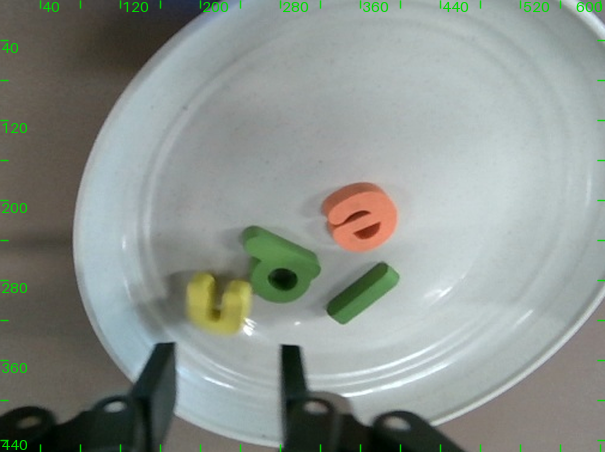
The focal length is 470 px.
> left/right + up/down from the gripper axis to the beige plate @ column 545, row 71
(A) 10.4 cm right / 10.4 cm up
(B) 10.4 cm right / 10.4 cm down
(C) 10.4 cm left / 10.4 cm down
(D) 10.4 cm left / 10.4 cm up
(A) 10.4 cm right / 10.4 cm up
